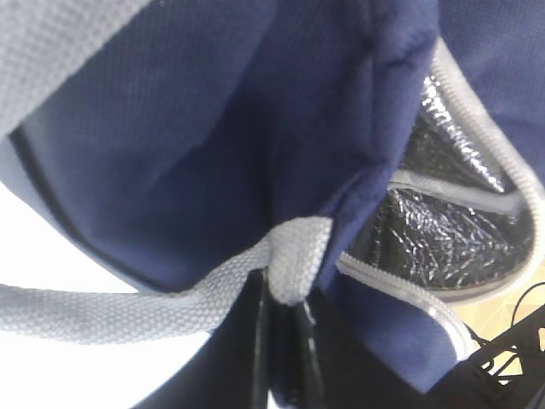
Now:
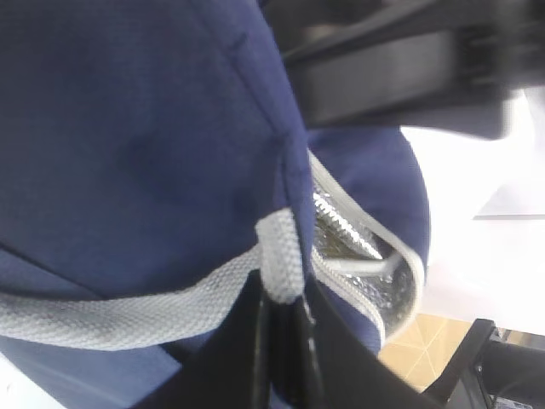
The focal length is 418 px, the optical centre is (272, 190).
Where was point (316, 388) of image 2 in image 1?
on the gripper
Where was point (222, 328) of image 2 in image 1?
on the gripper
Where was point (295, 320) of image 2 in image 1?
on the gripper
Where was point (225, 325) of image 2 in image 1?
on the gripper
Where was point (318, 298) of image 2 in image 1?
on the gripper
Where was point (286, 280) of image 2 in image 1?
moved
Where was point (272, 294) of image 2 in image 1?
moved
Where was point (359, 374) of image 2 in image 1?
on the gripper
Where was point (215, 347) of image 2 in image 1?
on the gripper
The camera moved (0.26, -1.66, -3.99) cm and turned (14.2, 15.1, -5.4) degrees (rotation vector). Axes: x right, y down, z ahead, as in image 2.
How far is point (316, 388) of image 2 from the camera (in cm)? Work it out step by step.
In image 1: it moves with the camera, so can't triangulate
Depth ≈ 6.6 cm
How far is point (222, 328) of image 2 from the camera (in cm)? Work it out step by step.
In image 1: it moves with the camera, so can't triangulate
Depth ≈ 8.6 cm
